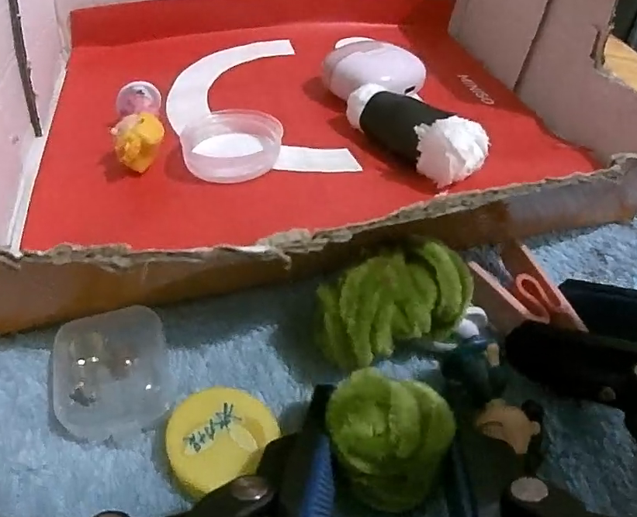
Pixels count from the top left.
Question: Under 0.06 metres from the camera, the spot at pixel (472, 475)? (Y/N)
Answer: N

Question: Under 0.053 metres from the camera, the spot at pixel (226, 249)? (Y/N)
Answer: N

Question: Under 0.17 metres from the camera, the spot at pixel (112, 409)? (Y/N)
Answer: Y

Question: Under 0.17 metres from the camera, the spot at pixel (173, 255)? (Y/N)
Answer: Y

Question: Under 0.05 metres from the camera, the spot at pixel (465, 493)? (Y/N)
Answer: N

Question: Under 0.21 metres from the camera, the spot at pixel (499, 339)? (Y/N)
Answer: Y

